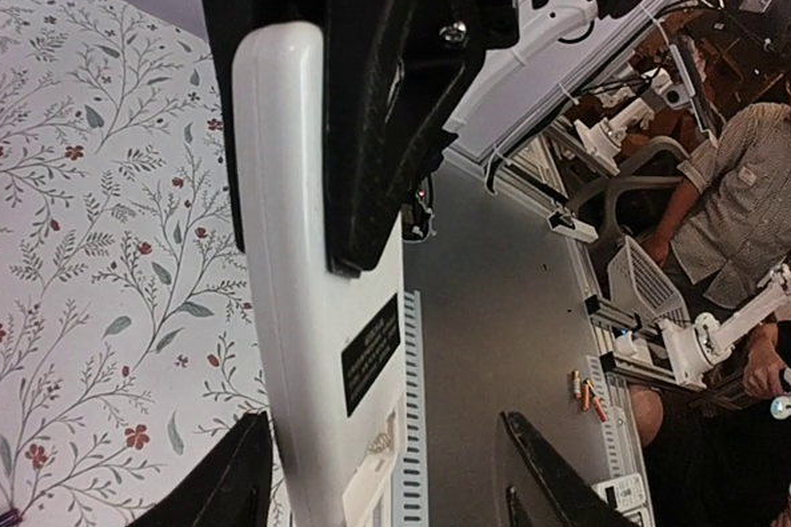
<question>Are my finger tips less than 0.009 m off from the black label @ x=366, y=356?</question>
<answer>nope</answer>
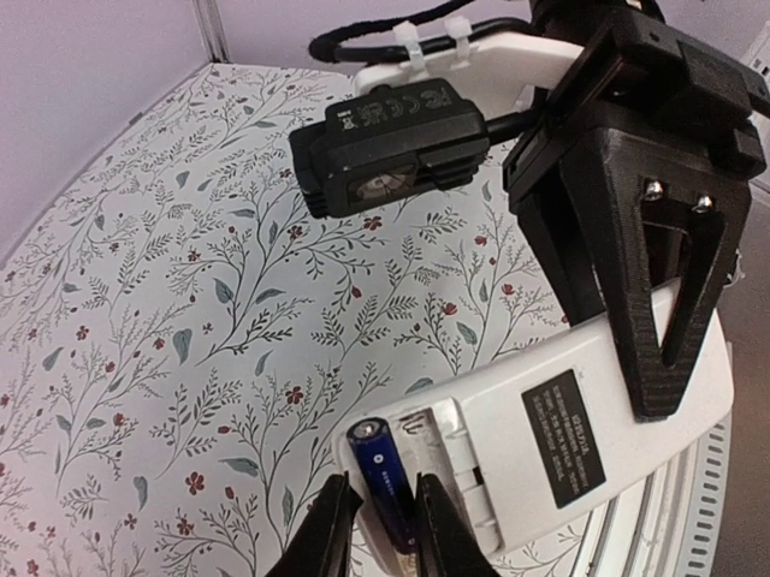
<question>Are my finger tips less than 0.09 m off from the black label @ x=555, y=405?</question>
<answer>yep</answer>
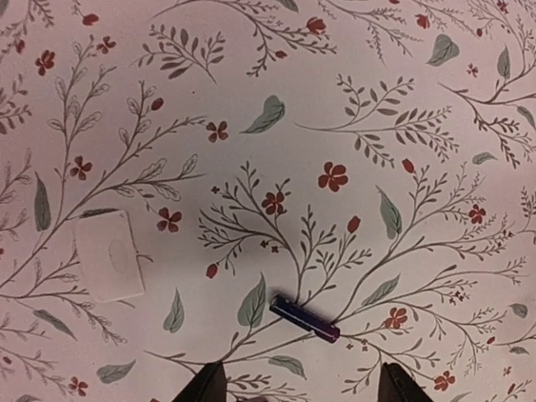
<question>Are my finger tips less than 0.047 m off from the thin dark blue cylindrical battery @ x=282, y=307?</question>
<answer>nope</answer>
